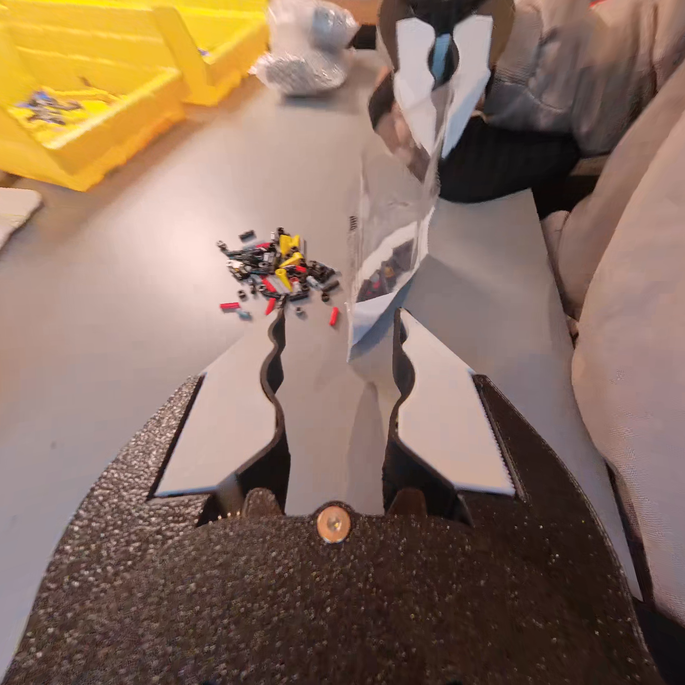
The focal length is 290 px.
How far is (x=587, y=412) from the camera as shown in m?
0.174

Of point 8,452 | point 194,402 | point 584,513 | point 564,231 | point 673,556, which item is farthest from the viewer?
point 564,231

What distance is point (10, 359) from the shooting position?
21.9 centimetres

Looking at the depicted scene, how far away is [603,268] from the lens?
0.605 ft

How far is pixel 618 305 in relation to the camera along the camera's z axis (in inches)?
6.80

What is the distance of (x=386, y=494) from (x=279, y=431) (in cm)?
12.0

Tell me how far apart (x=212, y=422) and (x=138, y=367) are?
0.179m

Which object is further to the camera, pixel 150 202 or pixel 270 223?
pixel 150 202

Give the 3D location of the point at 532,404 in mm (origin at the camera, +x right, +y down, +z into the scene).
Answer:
(126, 41, 191)

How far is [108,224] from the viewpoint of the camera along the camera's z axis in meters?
0.296

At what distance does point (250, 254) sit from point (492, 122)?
0.301 metres

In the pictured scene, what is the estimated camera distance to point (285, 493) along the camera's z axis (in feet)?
0.552

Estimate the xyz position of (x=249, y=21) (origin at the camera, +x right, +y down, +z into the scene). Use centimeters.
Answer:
(-15.2, -52.4, 46.8)

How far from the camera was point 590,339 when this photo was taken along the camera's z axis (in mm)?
184

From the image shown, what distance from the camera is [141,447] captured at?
0.070 metres

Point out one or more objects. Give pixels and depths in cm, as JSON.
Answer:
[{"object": "bag", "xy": [389, 259], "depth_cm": 15.0}]

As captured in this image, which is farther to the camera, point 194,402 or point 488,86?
point 488,86

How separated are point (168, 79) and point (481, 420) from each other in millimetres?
506
